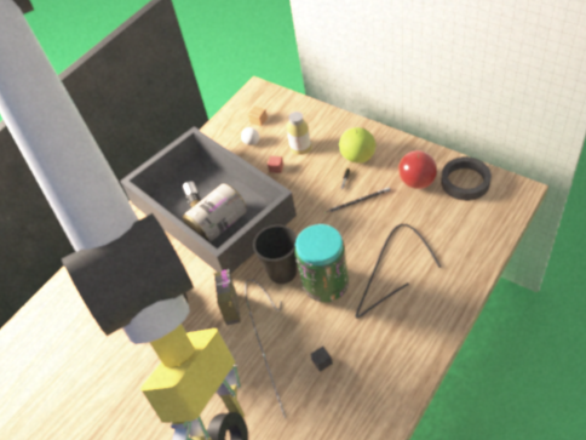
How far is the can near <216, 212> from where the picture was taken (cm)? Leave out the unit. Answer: 132
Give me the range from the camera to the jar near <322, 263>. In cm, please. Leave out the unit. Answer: 115
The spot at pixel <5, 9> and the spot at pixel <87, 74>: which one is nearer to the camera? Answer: spot at pixel <5, 9>
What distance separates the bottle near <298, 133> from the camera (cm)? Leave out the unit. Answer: 144
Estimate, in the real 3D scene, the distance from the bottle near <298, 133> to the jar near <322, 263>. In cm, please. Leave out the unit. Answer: 39
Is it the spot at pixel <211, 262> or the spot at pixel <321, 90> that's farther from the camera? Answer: spot at pixel <321, 90>
